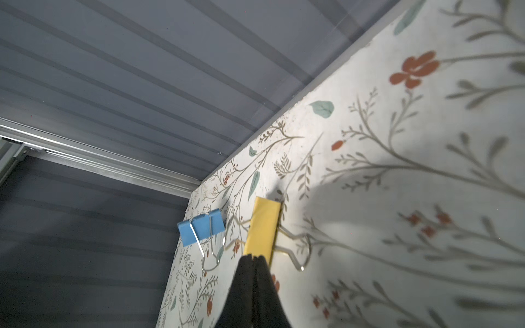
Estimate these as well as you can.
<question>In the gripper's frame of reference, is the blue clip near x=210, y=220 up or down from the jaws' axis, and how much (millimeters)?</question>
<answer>69 millimeters down</answer>
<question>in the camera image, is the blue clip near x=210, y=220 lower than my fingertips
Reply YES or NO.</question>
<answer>NO</answer>
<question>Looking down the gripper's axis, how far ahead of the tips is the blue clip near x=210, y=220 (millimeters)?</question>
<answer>Roughly 104 millimeters</answer>
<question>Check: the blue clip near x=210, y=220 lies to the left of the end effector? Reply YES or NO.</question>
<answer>YES</answer>
